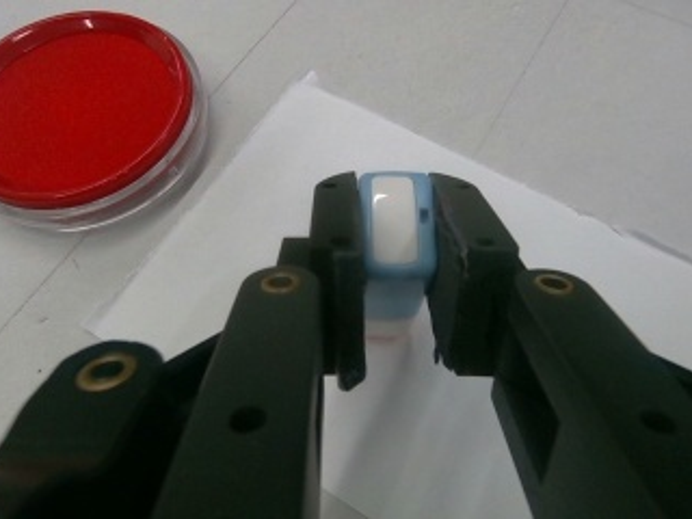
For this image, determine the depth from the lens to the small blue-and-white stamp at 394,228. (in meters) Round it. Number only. 0.10
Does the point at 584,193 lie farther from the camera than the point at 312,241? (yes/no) yes
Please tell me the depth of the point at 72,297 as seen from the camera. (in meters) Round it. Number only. 0.14
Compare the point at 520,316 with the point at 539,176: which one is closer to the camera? point at 520,316
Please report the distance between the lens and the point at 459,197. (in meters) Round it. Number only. 0.10
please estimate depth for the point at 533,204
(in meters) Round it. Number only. 0.15
